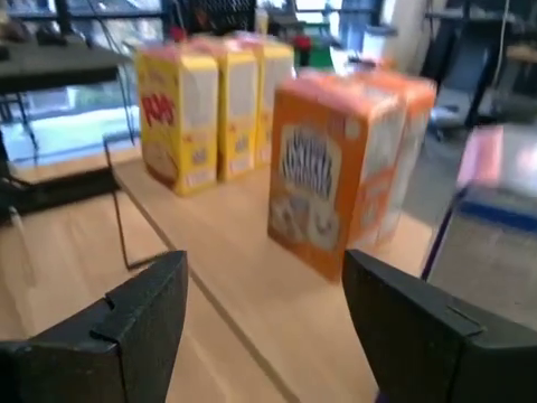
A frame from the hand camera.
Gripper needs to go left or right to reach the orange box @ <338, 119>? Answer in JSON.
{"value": "right"}
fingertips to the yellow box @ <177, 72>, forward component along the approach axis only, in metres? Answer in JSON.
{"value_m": 0.211}
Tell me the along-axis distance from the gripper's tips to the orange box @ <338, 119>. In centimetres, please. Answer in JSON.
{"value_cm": 10.7}
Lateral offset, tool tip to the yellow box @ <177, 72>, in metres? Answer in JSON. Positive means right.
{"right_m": -0.058}
